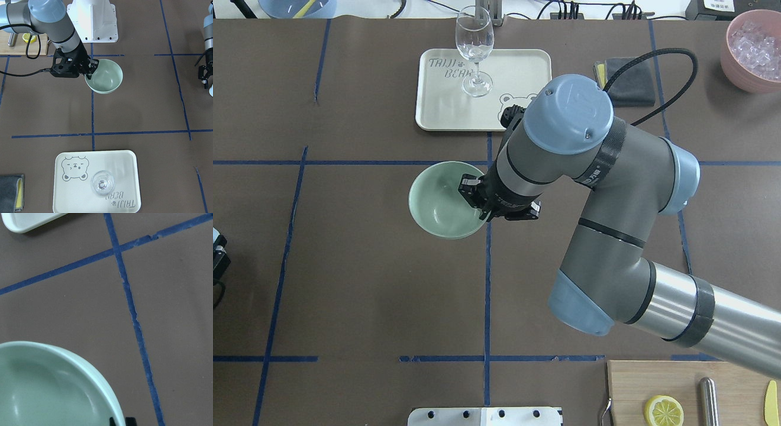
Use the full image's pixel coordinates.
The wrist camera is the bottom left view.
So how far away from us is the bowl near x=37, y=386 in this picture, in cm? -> 19.5 centimeters
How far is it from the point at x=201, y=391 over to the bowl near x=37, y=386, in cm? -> 21.3 centimeters
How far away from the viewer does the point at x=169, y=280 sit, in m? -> 0.279 meters
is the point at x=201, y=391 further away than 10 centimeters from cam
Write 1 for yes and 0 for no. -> 1
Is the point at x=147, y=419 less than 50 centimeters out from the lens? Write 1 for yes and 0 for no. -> 1
